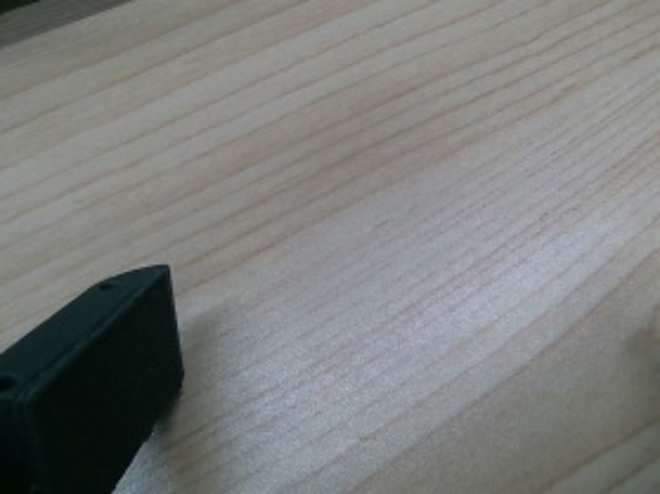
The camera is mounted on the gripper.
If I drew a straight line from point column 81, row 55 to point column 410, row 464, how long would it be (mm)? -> 115 millimeters
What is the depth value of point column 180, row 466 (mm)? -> 80 millimeters
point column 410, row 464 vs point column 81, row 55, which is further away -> point column 81, row 55
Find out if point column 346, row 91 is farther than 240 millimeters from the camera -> no
